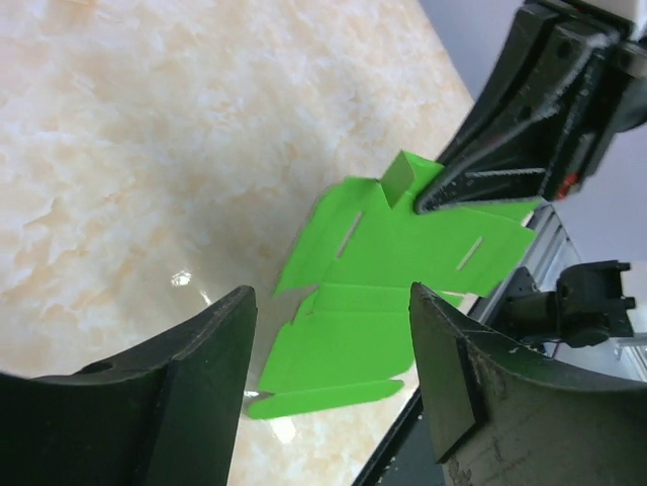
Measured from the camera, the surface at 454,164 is 23 cm away.
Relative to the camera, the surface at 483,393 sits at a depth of 8 cm.
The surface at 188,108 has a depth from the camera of 34 cm.
